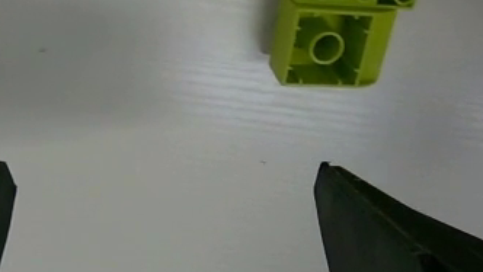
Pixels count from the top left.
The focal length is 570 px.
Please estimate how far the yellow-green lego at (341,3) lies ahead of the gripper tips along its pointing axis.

8.1 centimetres or so.

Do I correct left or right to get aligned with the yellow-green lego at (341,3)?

Right.

